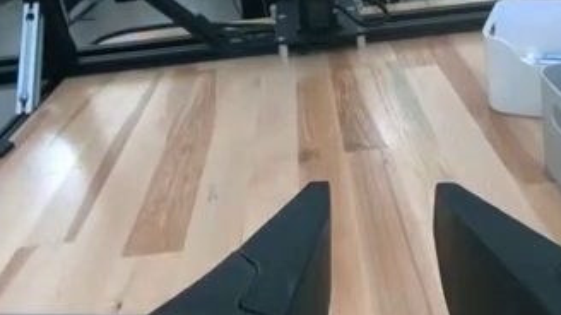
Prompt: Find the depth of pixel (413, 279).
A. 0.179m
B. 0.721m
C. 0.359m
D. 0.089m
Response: C

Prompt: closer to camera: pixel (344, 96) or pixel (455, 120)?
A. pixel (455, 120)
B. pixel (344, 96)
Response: A

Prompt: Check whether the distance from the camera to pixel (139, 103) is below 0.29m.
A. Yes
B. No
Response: B

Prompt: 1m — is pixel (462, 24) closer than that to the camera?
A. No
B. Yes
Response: B

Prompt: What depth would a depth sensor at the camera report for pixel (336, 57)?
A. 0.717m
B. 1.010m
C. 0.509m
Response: A

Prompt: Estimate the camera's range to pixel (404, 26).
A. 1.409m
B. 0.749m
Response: B

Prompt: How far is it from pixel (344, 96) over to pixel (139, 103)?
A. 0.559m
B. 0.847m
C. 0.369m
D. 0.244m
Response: D

